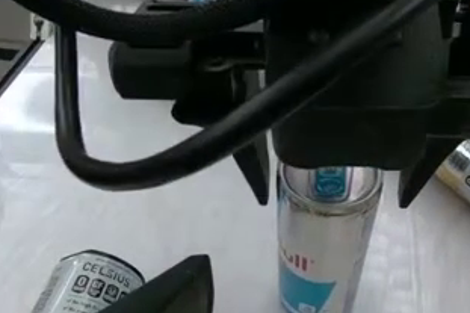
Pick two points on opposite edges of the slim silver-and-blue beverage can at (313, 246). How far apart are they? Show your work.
Actual size ≈ 4.7 cm
Endpoints: (278, 245), (365, 249)
Size in pixels = √((365 - 278)² + (249 - 245)²) = 87 px
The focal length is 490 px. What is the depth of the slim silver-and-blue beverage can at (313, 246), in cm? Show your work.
Depth = focal length · actual size / size in pixels = 490 · 4.7 / 87 = 26.5 cm
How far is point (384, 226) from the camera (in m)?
0.381
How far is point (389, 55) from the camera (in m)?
0.127
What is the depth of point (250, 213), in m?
0.384
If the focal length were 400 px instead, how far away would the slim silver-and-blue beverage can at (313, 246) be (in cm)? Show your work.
Depth = focal length · actual size / size in pixels = 400 · 4.7 / 87 = 21.6 cm
